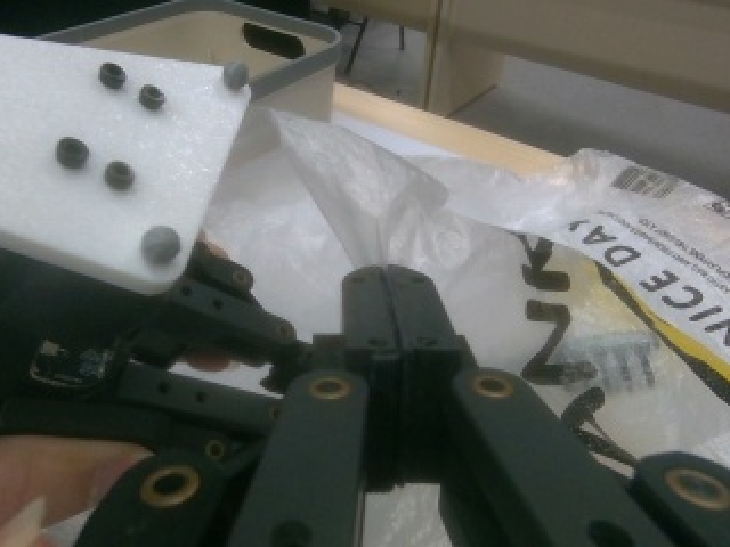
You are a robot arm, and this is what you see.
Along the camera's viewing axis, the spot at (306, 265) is 327 mm out.
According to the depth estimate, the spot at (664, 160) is 1897 mm from the camera.
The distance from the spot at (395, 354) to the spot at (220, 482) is 42 mm.
